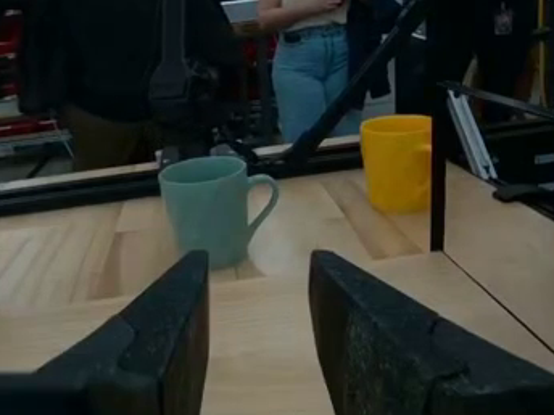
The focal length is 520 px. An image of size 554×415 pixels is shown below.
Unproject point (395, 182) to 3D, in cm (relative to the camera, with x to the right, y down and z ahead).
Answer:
(14.0, -3.1, 64.8)

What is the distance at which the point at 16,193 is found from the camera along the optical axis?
0.84 m

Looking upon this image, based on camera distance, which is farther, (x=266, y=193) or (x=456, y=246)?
(x=266, y=193)

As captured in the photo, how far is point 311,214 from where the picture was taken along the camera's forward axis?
2.233 ft

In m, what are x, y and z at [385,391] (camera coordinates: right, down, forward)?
(0.014, 0.025, 0.074)

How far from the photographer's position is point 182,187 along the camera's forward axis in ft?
1.63

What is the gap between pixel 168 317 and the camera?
74 millimetres

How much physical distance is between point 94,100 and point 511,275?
37.32 inches

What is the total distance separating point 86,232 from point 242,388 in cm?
46.8

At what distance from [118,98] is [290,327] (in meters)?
0.93

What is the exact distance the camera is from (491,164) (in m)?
0.78

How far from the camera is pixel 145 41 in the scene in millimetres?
1115

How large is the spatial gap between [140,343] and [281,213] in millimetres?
630

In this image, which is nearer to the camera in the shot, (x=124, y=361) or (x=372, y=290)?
(x=124, y=361)

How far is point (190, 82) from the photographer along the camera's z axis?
0.68 metres

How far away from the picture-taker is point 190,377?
0.257ft

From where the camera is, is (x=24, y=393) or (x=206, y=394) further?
(x=206, y=394)
